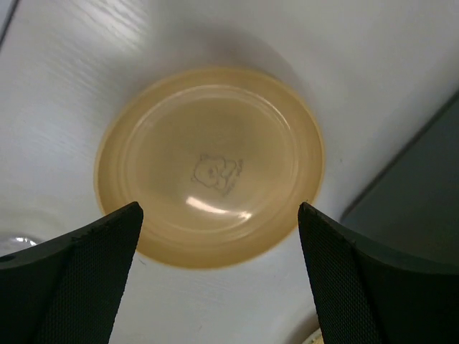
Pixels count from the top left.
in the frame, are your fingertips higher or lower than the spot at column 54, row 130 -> lower
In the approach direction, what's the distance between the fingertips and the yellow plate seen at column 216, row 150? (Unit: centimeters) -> 9.5 cm
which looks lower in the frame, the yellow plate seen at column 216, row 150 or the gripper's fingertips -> the gripper's fingertips
